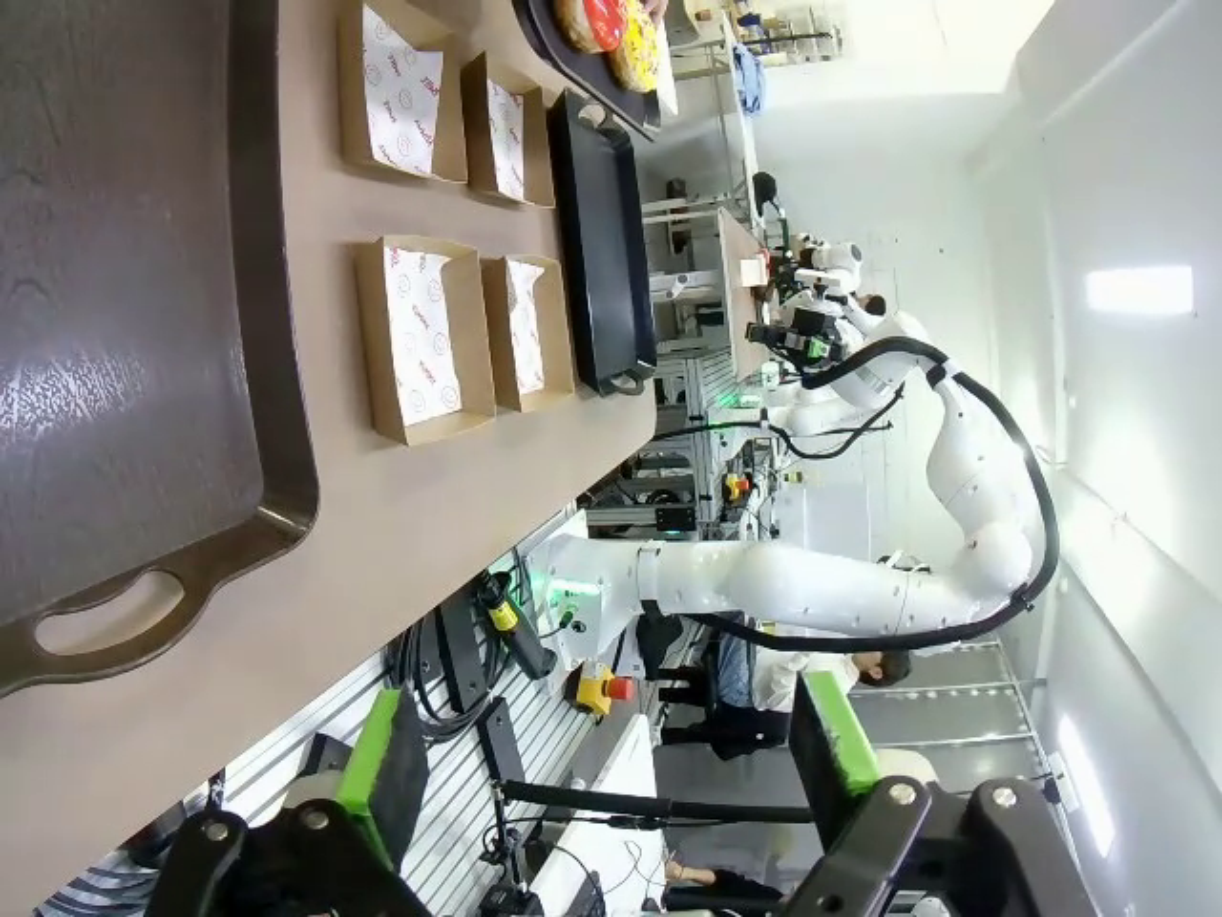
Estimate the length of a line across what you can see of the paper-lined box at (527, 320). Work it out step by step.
True span ≈ 15.3 cm
Edge pixels: (519, 257), (538, 407)
Span in pixels = sqrt((538 - 519)^2 + (407 - 257)^2) = 151 px
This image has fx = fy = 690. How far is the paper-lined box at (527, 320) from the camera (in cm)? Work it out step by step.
Distance = focal length * true span / span in pixels = 690 * 15.3 / 151 = 69.9 cm
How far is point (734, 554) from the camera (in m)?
0.998
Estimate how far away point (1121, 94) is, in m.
2.073
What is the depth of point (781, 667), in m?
2.775
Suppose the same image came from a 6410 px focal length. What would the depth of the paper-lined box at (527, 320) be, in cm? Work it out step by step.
Distance = focal length * true span / span in pixels = 6410 * 15.3 / 151 = 649.5 cm
